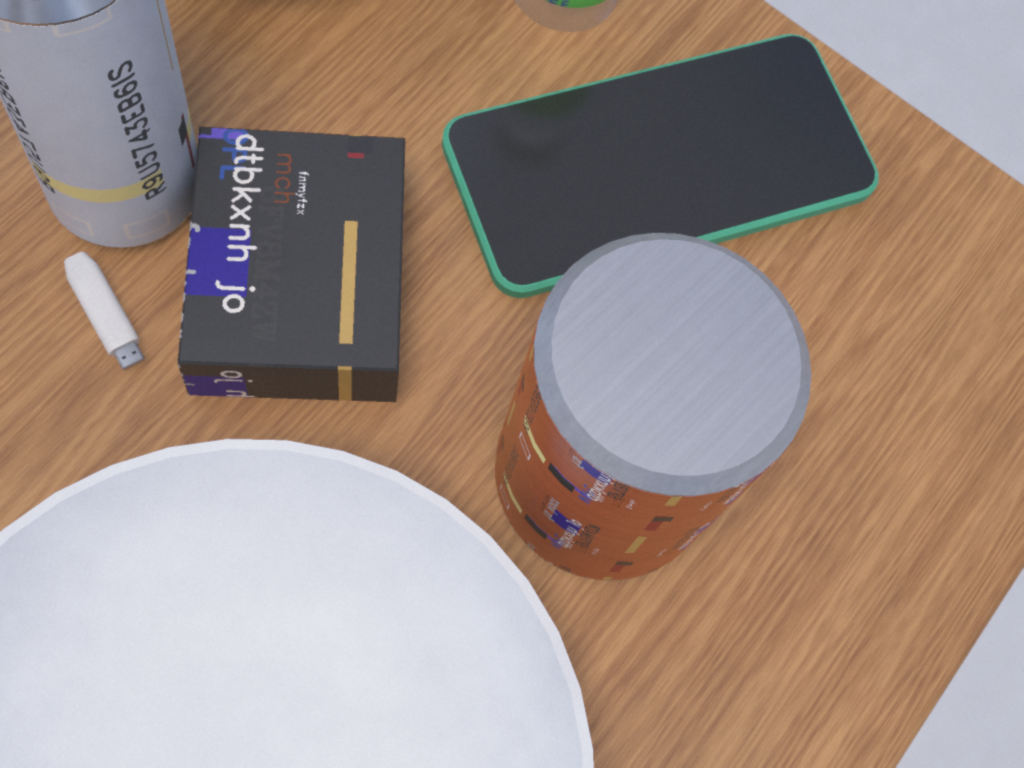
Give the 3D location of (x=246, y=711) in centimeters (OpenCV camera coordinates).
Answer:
(-8.1, 10.0, 39.4)

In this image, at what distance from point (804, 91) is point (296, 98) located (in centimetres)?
19.1

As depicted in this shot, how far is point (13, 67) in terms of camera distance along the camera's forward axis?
34.7 cm

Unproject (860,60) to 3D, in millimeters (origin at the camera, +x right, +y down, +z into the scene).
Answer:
(431, -400, 1604)

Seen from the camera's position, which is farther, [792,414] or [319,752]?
[319,752]

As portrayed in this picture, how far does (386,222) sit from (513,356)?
0.064m

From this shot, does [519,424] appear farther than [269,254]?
No

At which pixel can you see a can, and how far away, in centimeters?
(648, 403), 33.0 centimeters

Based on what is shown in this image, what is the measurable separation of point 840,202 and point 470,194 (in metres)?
0.137

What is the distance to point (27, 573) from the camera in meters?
0.372

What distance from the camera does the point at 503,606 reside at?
0.382 m

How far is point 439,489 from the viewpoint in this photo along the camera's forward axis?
0.430m

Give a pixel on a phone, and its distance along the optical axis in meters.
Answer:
[657,158], 0.475 meters

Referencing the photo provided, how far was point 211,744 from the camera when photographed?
390 millimetres

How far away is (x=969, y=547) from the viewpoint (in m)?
0.444

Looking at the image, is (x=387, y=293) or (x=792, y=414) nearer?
(x=792, y=414)

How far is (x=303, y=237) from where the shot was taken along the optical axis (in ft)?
1.388

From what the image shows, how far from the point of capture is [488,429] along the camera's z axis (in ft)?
1.441

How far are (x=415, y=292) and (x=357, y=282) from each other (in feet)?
0.125
